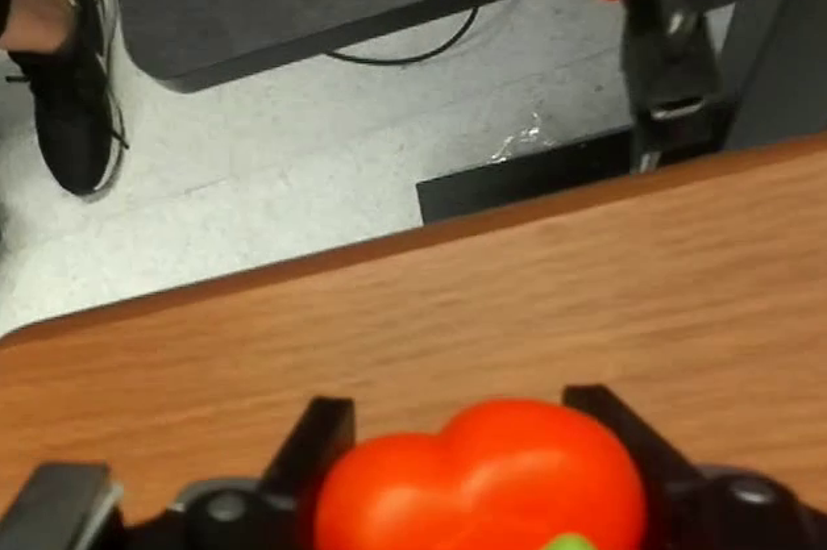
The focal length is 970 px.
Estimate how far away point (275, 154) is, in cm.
104.4
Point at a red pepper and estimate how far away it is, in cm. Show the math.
Pixel: (490, 503)
Edge pixels: (315, 527), (644, 527)
Span in the image = 644 - 315 = 329 px
Real span ~ 4.5 cm
Depth = focal length * real span / span in the image = 970 * 4.5 / 329 = 13.3 cm
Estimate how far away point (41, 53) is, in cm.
101.5
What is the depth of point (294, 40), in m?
0.29
